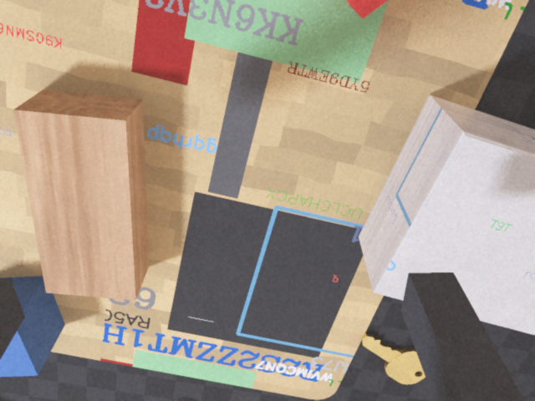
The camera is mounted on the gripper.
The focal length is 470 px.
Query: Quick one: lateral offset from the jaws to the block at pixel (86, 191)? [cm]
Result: My estimate is 4.7 centimetres left.
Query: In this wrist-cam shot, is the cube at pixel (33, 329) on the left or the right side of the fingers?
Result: Left for the cube at pixel (33, 329).
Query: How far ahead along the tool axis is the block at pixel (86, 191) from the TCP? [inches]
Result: The block at pixel (86, 191) is 2.0 inches ahead.
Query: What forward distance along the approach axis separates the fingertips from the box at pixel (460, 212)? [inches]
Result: 1.3 inches along the approach axis.
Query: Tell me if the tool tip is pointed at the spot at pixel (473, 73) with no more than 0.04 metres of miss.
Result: no
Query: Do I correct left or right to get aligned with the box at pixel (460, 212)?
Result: Looks like right.
